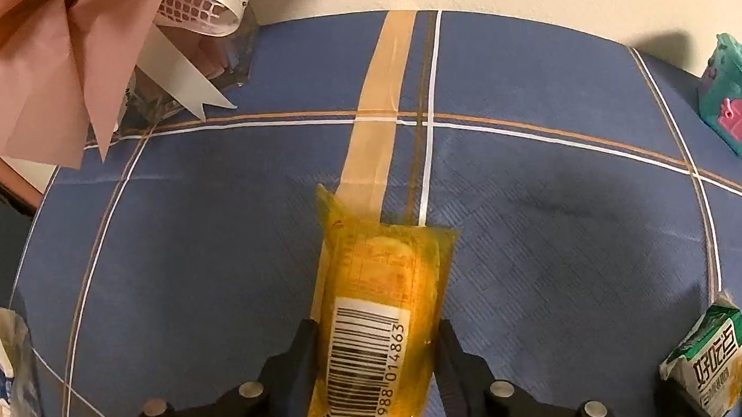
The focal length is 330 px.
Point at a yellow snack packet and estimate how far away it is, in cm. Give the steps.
Location: (387, 275)
Edges: (319, 327), (433, 336)
Size in the image = √((433 − 319)² + (336 − 327)²) = 114 px
Physical size ≈ 3.7 cm
Depth = focal length × physical size ÷ size in the image = 330 × 3.7 ÷ 114 = 10.7 cm
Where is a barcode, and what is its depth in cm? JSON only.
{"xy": [369, 332], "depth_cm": 9.6}
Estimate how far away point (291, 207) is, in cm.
16.9
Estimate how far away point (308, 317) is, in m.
0.146
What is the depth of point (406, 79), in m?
0.195
